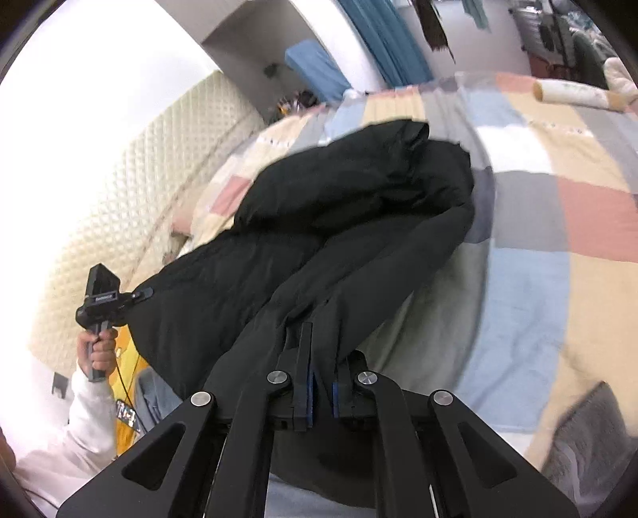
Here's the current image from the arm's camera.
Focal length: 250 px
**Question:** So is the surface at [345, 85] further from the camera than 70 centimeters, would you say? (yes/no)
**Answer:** Yes

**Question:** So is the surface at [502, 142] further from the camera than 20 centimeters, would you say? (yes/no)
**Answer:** Yes

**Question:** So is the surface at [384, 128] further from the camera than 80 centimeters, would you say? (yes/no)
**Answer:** No

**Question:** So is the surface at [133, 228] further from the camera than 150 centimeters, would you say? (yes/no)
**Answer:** No

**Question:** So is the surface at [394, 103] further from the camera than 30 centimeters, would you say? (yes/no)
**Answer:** Yes

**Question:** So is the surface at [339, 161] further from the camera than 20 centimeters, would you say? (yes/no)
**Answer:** Yes

